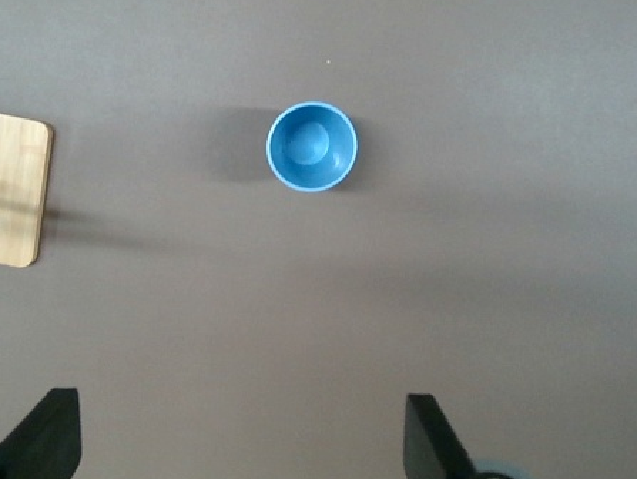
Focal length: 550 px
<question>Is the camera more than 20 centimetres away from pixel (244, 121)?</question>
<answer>Yes.</answer>
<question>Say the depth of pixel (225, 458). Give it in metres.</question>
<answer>The depth is 0.655 metres.</answer>
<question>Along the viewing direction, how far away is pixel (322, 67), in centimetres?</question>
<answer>The depth is 57.1 centimetres.</answer>
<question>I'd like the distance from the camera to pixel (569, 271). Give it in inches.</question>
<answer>Roughly 25.1 inches.</answer>
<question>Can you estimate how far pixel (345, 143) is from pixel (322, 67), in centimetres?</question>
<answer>About 9.7 centimetres, straight-line.</answer>
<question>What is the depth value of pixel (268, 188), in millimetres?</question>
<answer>Roughly 593 millimetres from the viewpoint.</answer>
